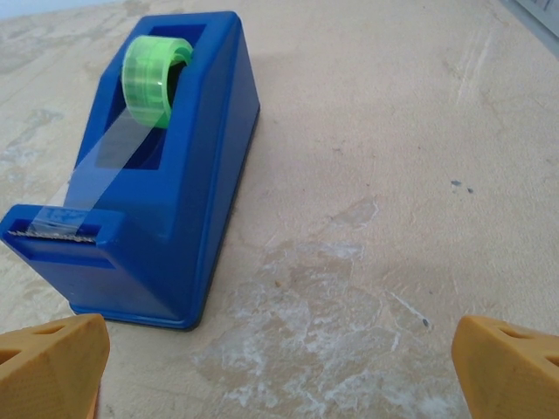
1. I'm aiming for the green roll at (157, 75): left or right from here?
left
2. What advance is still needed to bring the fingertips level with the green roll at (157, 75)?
8.2 cm
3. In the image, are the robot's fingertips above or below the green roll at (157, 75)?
below
